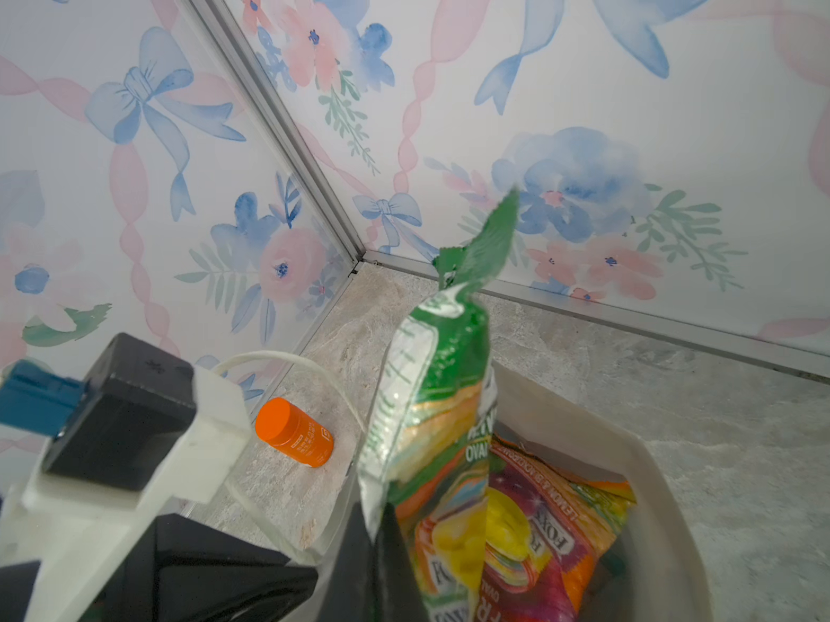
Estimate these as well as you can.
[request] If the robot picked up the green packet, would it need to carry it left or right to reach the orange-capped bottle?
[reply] Left.
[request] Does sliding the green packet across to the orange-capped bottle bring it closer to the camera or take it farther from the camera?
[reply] Farther.
